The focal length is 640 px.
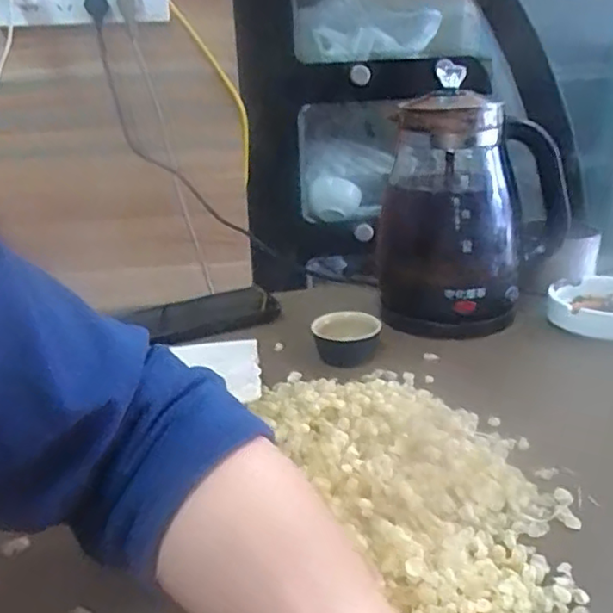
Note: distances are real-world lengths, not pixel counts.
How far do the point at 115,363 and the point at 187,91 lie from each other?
75.4 centimetres

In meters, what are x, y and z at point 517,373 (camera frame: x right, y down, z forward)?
(0.183, 0.058, 0.555)

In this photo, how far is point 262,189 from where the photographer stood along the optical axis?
1239 millimetres

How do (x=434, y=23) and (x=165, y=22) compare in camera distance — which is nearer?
(x=165, y=22)

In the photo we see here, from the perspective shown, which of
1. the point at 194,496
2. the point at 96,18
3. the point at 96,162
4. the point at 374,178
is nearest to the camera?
the point at 194,496

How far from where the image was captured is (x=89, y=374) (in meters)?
0.251

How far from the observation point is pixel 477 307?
0.572m

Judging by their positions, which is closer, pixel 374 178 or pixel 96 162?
pixel 96 162

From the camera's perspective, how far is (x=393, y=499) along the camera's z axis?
0.350 m

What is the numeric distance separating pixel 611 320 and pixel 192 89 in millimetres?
667

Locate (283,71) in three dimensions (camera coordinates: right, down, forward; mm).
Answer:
(-38, -391, 1057)

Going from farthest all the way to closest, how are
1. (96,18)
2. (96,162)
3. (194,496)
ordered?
(96,162) > (96,18) > (194,496)

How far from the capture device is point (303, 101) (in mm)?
1068

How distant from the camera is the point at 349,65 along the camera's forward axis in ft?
3.329

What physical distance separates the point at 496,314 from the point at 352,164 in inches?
21.93

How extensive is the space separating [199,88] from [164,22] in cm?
9.8

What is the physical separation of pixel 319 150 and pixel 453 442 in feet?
2.631

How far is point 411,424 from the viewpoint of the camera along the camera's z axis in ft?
1.335

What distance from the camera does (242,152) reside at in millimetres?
1006

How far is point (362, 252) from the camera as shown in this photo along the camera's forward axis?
46.89 inches

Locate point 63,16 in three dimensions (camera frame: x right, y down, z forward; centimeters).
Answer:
(-33.0, -39.4, 86.6)

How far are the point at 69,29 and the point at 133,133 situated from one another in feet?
0.519

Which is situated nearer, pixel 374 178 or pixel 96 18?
pixel 96 18
